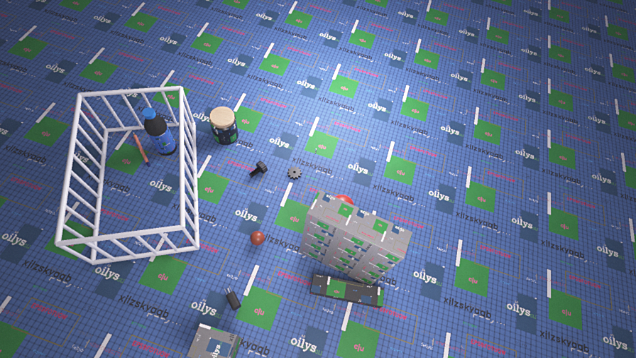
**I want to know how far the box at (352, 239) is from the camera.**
730mm

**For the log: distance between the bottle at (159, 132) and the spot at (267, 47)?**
565mm

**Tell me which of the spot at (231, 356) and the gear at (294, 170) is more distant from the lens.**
The gear at (294, 170)

